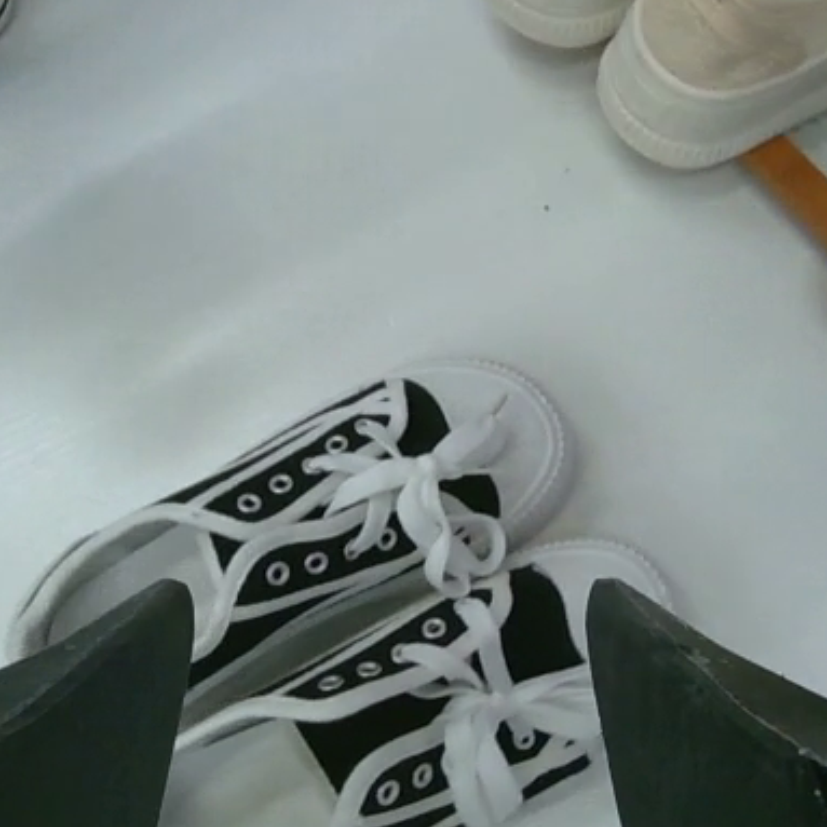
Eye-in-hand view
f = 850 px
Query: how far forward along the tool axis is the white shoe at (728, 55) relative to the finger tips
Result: 27.3 cm.
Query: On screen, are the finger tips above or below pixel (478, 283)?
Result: In the frame, the finger tips are below pixel (478, 283).
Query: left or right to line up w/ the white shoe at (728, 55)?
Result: Hmm, right.
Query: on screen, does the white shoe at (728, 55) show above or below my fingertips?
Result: In the 2D image, the white shoe at (728, 55) is above the fingertips.
